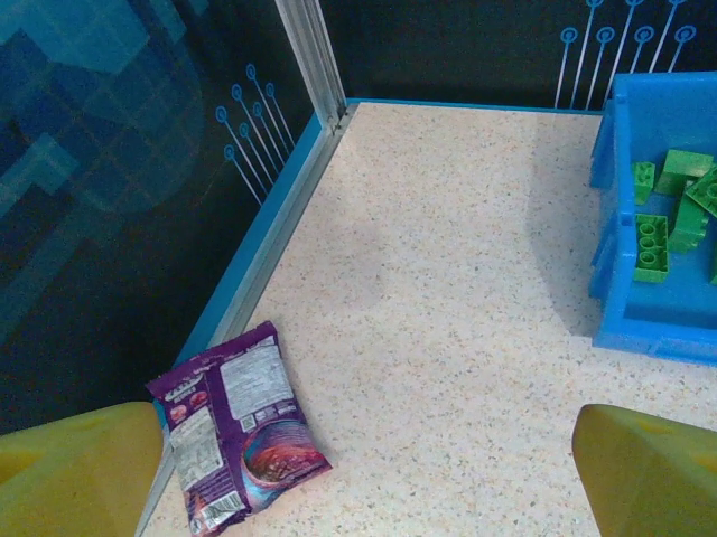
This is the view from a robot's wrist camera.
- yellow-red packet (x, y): not in the image
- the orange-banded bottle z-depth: not found
- purple snack packet (x, y): (241, 431)
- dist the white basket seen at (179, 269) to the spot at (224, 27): no white basket visible
